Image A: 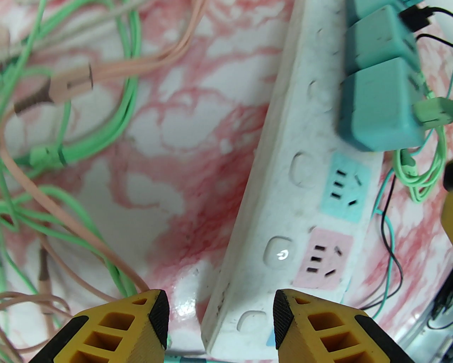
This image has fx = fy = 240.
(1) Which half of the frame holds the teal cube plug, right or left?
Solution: right
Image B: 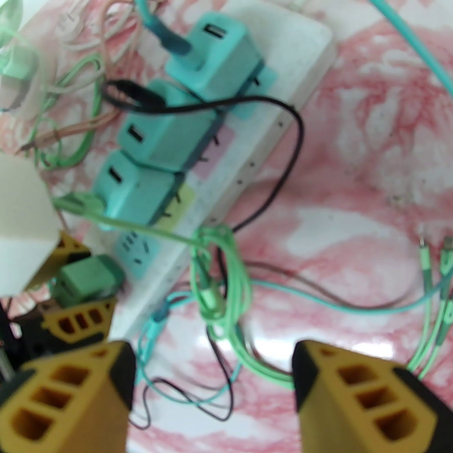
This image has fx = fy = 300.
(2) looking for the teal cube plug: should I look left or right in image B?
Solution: left
